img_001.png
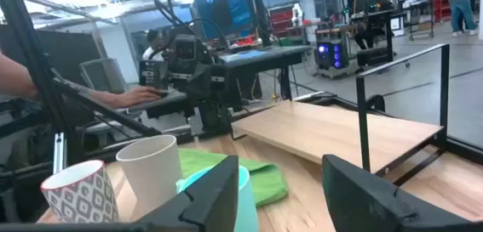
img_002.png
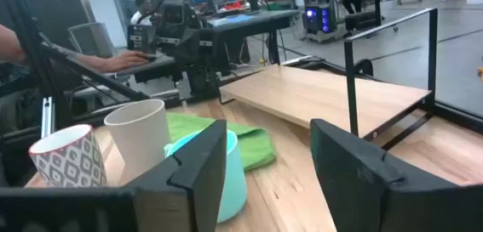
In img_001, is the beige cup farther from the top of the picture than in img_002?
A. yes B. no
A.
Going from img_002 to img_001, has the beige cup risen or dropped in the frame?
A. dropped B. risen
A.
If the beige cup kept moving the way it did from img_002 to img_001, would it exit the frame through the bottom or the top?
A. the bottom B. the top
A.
